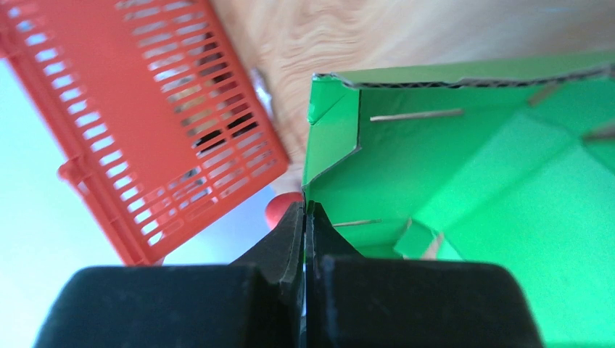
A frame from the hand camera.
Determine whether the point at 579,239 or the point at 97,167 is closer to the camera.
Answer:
the point at 579,239
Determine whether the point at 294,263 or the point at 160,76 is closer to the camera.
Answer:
the point at 294,263
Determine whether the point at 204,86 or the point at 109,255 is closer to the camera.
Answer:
the point at 204,86
